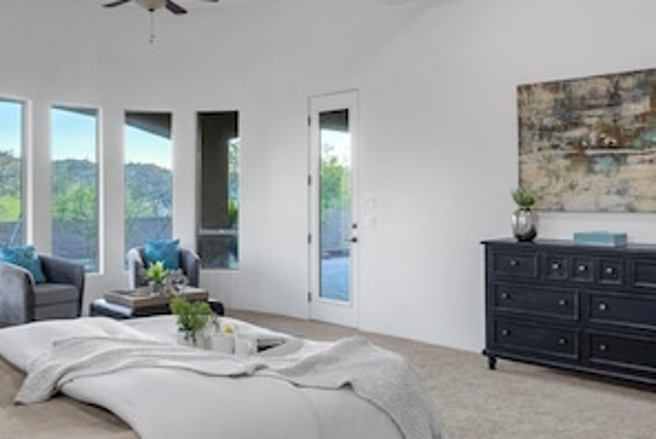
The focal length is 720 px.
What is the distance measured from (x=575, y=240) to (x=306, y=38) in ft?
12.1

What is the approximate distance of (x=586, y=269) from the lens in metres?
4.66

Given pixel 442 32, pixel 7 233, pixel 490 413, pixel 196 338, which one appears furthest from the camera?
pixel 7 233

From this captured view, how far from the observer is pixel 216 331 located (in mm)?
3058

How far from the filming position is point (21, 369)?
2754mm

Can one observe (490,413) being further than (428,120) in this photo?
No

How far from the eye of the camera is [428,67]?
618 cm

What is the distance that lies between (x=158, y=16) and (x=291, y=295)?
3.45m

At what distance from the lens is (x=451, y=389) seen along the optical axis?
189 inches

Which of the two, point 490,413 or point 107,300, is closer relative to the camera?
point 490,413

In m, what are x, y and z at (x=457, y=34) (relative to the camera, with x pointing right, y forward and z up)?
(1.09, 5.93, 1.55)

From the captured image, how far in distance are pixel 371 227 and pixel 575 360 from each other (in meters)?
2.51

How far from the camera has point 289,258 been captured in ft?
25.3

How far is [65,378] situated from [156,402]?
46 cm

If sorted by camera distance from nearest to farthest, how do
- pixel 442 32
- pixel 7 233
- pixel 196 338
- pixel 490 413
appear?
pixel 196 338 → pixel 490 413 → pixel 442 32 → pixel 7 233

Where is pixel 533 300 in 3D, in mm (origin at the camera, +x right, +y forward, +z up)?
(1425, 4967, -557)

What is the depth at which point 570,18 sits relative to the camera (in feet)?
16.9

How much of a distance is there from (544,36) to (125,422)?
4.41m

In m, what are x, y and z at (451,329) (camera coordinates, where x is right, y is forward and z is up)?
(1.04, 6.08, -0.92)

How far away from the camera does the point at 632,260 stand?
4423mm

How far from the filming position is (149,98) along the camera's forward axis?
819cm

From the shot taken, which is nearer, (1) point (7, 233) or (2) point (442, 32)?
(2) point (442, 32)

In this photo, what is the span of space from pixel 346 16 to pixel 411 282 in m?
2.63
